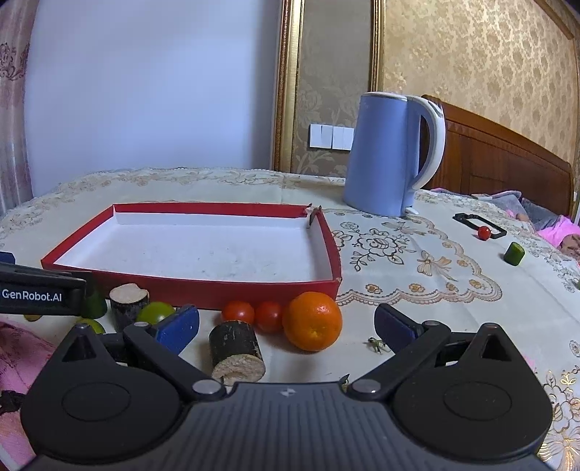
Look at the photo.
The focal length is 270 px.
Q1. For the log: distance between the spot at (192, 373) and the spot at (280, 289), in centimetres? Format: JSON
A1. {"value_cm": 15.7}

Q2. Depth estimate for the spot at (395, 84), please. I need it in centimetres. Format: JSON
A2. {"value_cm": 95.0}

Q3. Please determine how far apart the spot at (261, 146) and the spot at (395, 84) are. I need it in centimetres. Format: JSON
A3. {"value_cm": 62.6}

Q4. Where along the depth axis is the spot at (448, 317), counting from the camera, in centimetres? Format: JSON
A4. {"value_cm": 22.8}

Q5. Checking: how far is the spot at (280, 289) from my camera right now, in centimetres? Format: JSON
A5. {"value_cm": 21.6}

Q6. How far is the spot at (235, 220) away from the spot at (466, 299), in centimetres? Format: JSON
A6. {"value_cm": 31.9}

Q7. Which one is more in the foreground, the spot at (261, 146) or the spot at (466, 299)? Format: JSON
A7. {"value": "spot at (466, 299)"}

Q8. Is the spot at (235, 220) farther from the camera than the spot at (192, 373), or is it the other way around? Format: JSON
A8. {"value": "spot at (235, 220)"}

